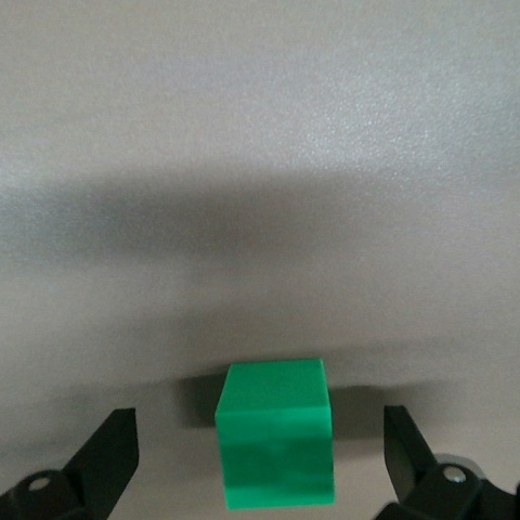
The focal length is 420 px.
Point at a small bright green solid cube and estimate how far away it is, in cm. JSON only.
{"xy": [275, 411], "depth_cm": 12.4}
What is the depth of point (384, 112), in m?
0.136
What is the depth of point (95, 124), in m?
0.137
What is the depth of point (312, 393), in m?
0.131
